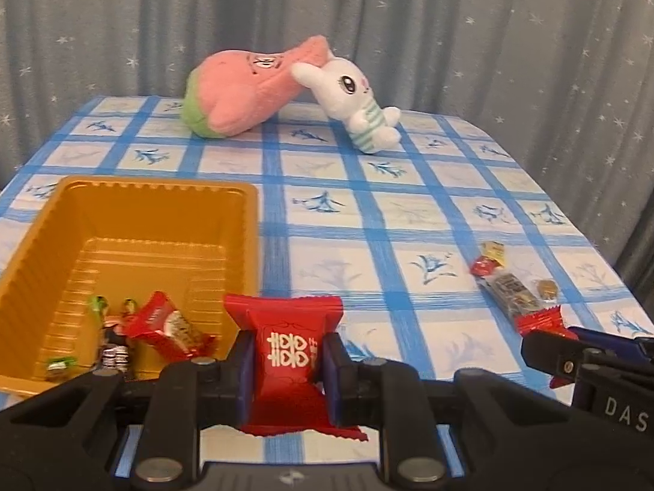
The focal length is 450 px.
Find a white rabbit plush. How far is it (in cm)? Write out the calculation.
Position in the image: (340, 89)
Opposite edges: (321, 67), (394, 145)
Size in the image = √((394 − 321)² + (145 − 67)²) = 107 px
Physical size ≈ 16.1 cm
Depth = focal length × physical size / size in the image = 450 × 16.1 / 107 = 67.7 cm
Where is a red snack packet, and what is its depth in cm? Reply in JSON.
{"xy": [290, 328], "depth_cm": 15.0}
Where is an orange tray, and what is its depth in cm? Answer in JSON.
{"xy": [117, 238], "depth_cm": 46.8}
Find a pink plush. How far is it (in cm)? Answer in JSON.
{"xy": [234, 89], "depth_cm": 62.9}
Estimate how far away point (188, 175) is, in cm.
59.6
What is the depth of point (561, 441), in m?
0.060
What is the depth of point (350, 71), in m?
0.647
